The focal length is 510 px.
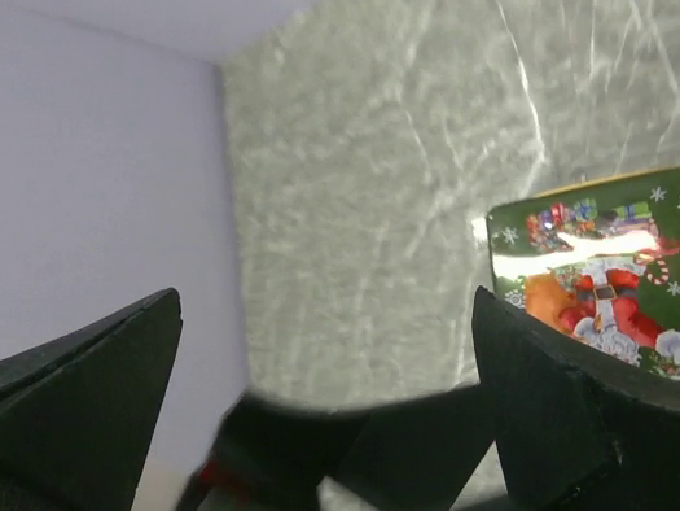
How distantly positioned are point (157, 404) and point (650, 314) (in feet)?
1.122

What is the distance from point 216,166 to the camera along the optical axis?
0.790 m

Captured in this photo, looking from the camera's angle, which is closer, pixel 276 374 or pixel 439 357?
pixel 439 357

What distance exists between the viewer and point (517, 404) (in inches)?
4.31

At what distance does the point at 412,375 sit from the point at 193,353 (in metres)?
0.330

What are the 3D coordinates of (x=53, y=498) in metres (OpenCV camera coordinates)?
(-0.049, 0.041, 0.088)

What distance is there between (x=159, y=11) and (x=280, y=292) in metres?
0.402

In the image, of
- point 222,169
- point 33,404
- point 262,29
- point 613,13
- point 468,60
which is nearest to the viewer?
point 33,404

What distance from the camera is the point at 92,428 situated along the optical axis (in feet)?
0.329

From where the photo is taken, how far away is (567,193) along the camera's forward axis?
388 mm

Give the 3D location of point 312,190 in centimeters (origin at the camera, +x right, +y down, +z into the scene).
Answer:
(-3.6, -8.5, 66.1)

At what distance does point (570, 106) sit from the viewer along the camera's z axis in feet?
1.447

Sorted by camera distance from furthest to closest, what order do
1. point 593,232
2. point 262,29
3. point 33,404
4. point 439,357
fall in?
point 262,29 → point 439,357 → point 593,232 → point 33,404

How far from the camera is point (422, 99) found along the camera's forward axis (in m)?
0.542

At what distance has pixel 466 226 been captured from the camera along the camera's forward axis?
0.516 meters

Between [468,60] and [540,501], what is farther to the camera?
[468,60]

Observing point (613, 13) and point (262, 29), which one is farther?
point (262, 29)

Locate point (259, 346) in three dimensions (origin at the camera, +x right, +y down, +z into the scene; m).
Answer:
(-0.118, 0.133, 0.750)

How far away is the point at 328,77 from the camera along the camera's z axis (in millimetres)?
634

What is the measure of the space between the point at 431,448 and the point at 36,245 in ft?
1.825

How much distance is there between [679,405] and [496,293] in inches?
14.52

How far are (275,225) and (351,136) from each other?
177 mm

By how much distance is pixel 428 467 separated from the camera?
0.220 m
